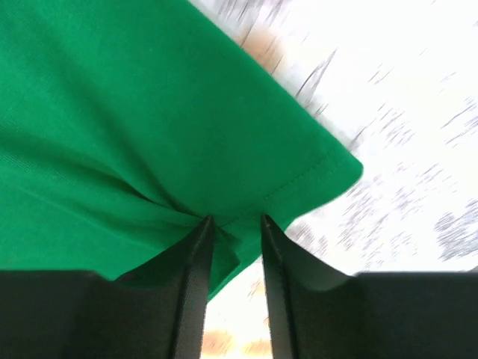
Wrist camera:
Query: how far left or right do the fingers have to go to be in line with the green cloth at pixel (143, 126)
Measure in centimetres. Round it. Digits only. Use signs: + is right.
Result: -4
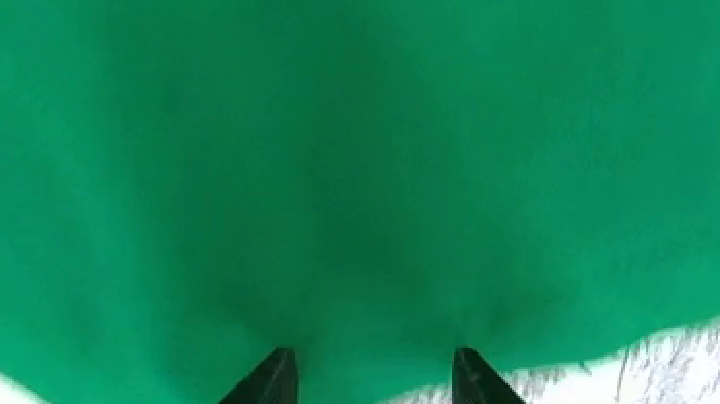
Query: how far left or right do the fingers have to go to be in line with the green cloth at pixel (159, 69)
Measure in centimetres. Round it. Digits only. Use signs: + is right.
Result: -3
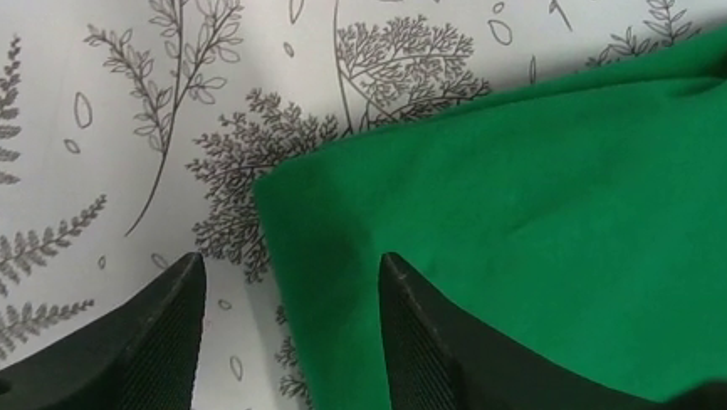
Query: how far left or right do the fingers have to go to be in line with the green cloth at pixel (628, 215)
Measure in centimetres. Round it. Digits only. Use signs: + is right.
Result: 9
